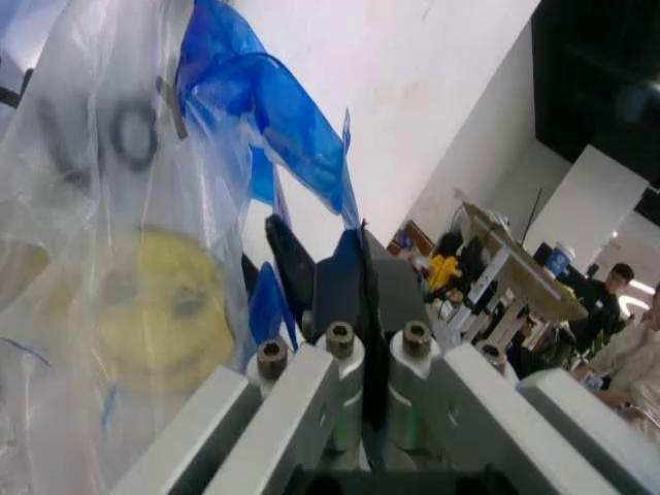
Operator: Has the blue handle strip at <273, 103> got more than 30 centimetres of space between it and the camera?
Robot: nope
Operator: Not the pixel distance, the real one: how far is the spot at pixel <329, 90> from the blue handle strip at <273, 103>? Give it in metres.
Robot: around 0.268 metres
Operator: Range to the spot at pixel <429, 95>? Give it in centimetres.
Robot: around 50.5 centimetres
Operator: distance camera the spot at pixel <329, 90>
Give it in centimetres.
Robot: around 37.6 centimetres
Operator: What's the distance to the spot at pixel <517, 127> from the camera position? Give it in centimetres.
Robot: around 481.8 centimetres
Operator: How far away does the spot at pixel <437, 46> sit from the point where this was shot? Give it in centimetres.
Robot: around 46.1 centimetres
